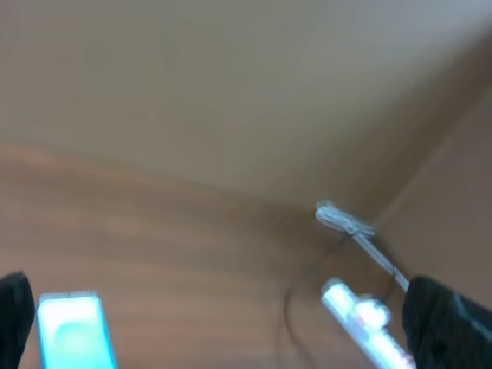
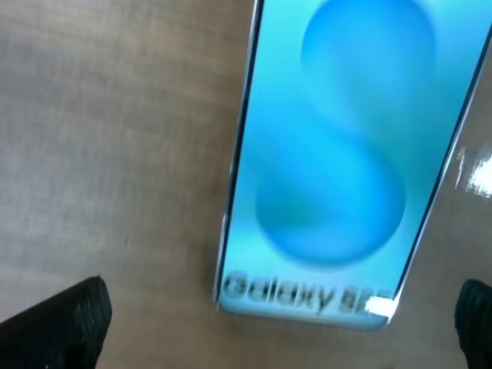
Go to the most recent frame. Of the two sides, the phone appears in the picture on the right.
